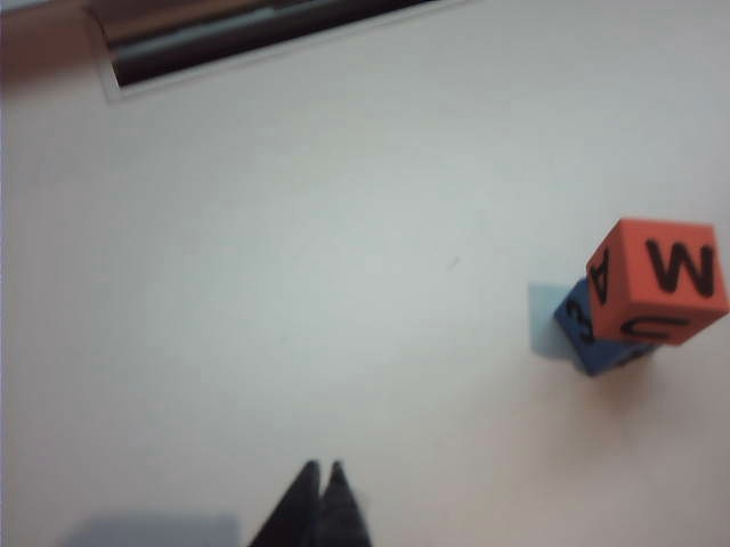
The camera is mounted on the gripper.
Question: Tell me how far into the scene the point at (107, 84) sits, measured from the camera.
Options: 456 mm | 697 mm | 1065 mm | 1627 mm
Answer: 456 mm

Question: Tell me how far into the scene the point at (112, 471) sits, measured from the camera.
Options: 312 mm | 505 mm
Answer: 312 mm

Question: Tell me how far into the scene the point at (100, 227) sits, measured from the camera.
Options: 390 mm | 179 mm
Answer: 390 mm

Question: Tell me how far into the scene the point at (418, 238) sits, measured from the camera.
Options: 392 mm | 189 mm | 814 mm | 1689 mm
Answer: 392 mm

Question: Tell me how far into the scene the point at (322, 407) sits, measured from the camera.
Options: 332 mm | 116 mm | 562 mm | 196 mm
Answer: 332 mm

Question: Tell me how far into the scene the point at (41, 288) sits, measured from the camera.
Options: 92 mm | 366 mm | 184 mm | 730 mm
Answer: 366 mm

